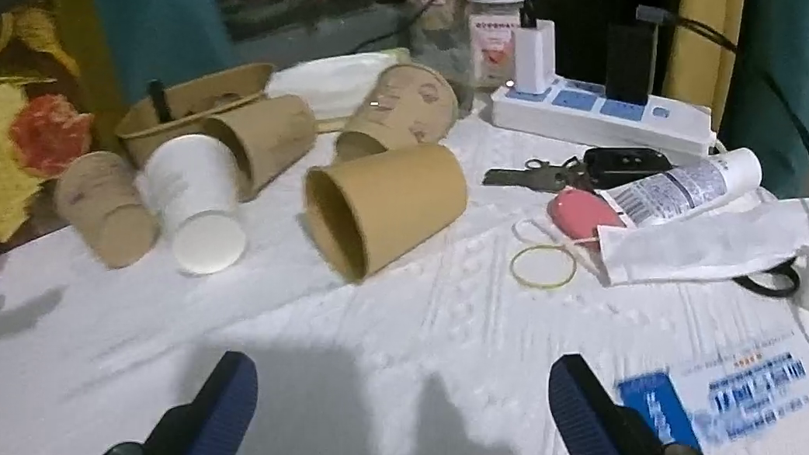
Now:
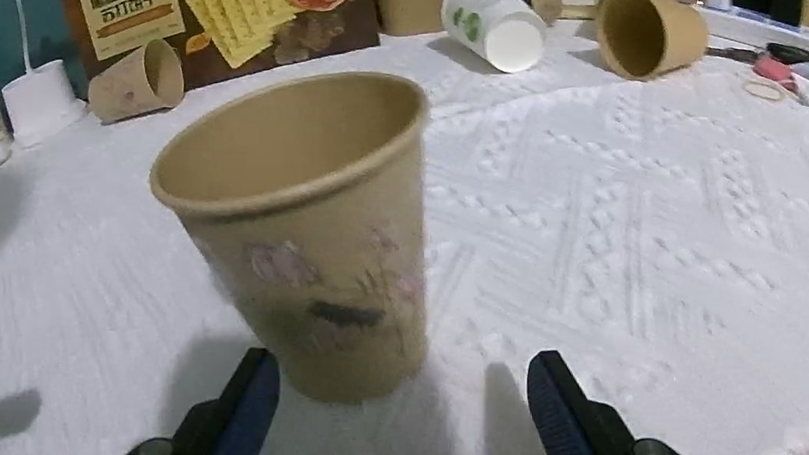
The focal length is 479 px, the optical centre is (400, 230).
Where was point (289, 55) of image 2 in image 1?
[45, 225]
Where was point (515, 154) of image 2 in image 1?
hidden
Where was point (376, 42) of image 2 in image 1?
hidden
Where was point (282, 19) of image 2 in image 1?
[30, 191]
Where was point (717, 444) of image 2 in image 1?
out of view
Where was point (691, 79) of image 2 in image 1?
[435, 259]
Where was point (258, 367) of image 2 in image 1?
on the gripper
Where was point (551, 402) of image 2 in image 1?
on the gripper
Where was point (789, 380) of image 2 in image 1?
out of view
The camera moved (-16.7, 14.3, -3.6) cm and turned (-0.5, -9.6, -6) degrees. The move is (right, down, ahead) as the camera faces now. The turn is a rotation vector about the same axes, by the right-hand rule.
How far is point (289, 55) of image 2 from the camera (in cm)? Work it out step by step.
Match in image 1: (45, 225)
Lens distortion: too large to triangulate
Depth ≈ 47.2 cm
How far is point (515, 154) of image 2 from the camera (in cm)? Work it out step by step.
Match in image 1: hidden, so can't triangulate
Depth ≈ 26.0 cm
